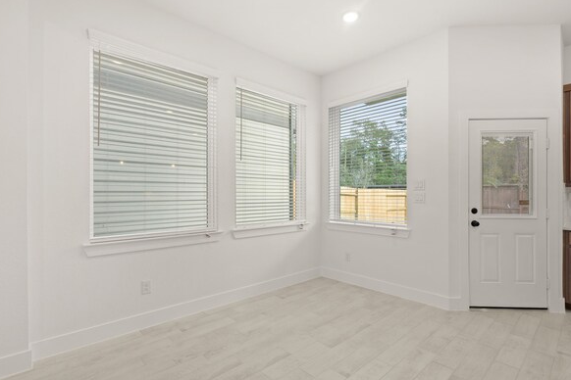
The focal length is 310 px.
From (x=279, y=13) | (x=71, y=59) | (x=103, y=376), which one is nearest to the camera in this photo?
(x=103, y=376)

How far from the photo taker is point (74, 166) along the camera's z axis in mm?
2588

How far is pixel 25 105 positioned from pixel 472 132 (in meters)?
4.13

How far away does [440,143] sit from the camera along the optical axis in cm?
348

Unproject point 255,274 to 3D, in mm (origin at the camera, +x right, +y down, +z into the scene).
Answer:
(-376, 1072, 3903)

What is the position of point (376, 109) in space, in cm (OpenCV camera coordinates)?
(123, -110, 417)

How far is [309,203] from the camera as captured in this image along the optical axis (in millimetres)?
4630

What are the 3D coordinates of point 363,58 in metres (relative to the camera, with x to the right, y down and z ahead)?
(1.06, -1.78, 4.15)

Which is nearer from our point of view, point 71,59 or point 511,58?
point 71,59

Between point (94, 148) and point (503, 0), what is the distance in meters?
4.00

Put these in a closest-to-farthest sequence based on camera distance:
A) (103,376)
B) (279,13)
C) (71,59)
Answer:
(103,376) < (71,59) < (279,13)

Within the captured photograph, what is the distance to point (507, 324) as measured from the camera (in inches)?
116

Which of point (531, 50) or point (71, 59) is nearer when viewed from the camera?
point (71, 59)

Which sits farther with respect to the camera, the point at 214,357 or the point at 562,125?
the point at 562,125

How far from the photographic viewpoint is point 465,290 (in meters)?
3.36

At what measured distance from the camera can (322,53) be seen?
4.01m

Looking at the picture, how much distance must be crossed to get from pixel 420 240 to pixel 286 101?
2532mm

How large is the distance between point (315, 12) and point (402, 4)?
2.76ft

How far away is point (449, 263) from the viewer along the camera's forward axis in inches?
134

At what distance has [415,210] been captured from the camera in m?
3.68

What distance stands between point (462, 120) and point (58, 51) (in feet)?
12.8

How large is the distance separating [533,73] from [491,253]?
2.00 metres

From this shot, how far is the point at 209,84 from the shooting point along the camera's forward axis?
3498 millimetres
